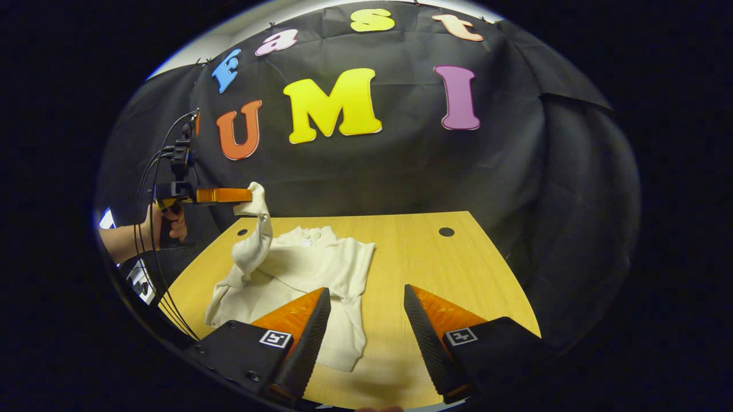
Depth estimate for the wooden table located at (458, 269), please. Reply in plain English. In camera coordinates, the wooden table located at (458, 269) has a depth of 422 mm.
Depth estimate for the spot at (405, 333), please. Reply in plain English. In camera coordinates, the spot at (405, 333) has a depth of 274 mm.
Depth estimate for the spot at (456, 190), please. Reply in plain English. In camera coordinates, the spot at (456, 190) has a depth of 678 mm.
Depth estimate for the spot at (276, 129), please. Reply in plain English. In camera coordinates, the spot at (276, 129) has a depth of 613 mm.
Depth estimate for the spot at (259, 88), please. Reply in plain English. In camera coordinates, the spot at (259, 88) has a depth of 506 mm.
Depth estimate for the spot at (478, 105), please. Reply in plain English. In camera coordinates, the spot at (478, 105) has a depth of 486 mm.
